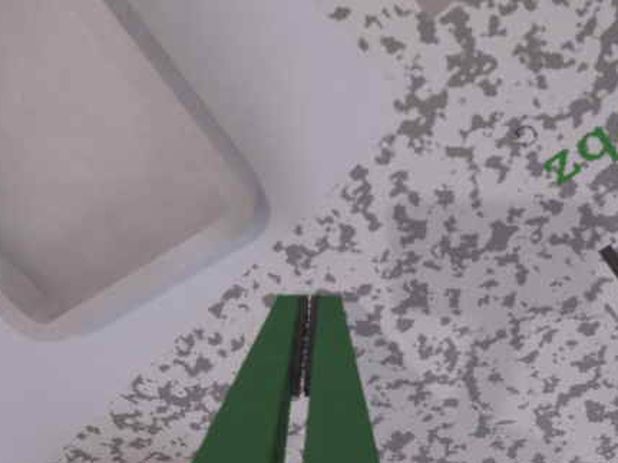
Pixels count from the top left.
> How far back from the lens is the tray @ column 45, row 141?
Judging by eye, the tray @ column 45, row 141 is 164 mm from the camera.
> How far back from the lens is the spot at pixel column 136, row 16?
Judging by eye, the spot at pixel column 136, row 16 is 148 mm from the camera.
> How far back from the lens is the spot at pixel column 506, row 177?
Judging by eye, the spot at pixel column 506, row 177 is 164 mm from the camera.
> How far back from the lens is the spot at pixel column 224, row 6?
Judging by eye, the spot at pixel column 224, row 6 is 147 mm from the camera.
